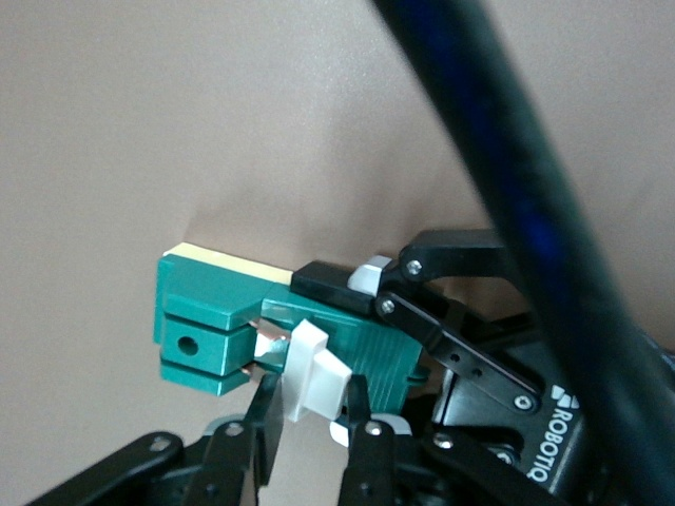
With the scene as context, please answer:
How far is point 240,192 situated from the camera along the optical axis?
18.4cm

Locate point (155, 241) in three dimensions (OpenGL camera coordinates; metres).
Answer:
(-0.090, 0.006, -0.198)

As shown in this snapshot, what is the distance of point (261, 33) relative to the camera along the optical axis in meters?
0.164

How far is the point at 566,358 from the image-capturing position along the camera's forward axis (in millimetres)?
139

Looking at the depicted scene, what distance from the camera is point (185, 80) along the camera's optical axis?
17.4 centimetres

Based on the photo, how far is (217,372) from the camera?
15.6 cm

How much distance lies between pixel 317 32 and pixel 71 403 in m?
0.242

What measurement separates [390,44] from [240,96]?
0.214 ft

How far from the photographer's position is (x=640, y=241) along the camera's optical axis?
0.164m

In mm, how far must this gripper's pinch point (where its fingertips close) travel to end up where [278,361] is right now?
22

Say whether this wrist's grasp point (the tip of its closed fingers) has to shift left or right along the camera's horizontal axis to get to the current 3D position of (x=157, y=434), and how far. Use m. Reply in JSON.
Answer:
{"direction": "left", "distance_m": 0.040}

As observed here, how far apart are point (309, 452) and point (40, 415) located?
165 millimetres

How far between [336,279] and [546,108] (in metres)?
0.105

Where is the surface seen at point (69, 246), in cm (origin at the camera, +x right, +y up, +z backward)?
(-13.9, 0.4, -20.7)

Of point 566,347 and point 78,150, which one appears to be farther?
point 78,150

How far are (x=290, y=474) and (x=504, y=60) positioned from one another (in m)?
0.228

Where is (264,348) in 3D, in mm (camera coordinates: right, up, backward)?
(-31, -38, -165)

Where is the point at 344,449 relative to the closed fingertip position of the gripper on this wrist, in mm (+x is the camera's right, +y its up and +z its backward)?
(13, -44, -52)

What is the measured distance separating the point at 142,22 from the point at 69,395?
8.09 inches

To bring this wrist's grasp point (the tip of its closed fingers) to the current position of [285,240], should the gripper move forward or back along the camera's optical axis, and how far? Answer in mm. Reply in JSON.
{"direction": "forward", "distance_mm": 24}

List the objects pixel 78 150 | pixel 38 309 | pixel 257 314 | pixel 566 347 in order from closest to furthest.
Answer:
pixel 566 347
pixel 257 314
pixel 78 150
pixel 38 309

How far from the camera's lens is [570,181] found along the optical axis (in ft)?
0.522

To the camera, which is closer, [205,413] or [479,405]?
[479,405]

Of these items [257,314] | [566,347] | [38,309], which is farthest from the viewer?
[38,309]

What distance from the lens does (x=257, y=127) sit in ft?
0.574

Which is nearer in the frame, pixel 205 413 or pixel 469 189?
pixel 469 189

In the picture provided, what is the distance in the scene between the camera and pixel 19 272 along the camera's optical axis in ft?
0.710
